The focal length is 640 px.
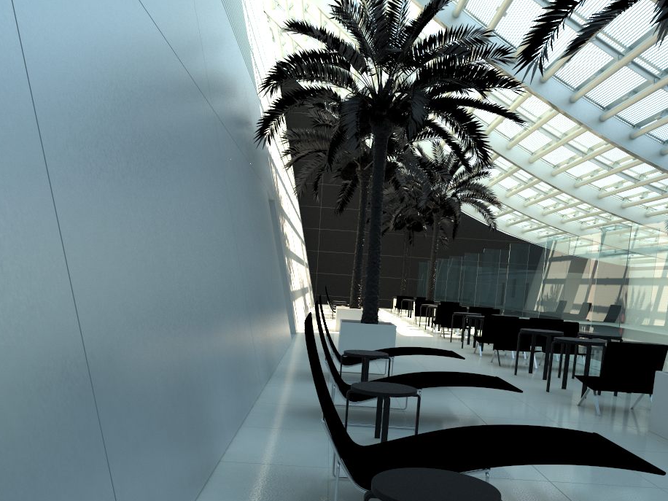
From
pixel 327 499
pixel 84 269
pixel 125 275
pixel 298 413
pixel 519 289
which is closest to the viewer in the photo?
pixel 84 269

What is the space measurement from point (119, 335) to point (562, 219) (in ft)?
96.8

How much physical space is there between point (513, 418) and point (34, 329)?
5712 mm

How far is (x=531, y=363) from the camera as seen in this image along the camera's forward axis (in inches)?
426

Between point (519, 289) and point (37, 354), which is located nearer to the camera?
point (37, 354)

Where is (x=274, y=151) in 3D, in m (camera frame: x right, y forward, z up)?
(-1.77, 19.68, 2.89)

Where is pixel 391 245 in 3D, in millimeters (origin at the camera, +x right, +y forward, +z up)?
(3241, 36637, 251)

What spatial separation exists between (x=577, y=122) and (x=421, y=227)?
1531cm

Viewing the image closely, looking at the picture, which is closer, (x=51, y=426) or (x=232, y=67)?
(x=51, y=426)

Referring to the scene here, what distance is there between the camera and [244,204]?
29.9 ft

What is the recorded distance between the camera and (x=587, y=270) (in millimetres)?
13035

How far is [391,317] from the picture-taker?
1047 inches

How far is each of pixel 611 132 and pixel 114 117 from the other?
670 inches

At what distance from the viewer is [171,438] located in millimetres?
3398

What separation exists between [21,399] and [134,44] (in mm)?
3027

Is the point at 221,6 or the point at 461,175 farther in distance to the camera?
the point at 461,175

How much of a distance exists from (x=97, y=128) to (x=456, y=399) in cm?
580

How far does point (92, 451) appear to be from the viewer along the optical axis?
2338 millimetres

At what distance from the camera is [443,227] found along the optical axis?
120 ft

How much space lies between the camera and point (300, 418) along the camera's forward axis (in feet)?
19.9

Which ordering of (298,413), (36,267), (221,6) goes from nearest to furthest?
(36,267) → (298,413) → (221,6)

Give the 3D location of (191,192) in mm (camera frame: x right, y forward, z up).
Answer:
(-1165, 5347, 459)

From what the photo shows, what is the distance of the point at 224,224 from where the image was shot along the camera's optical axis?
6894mm
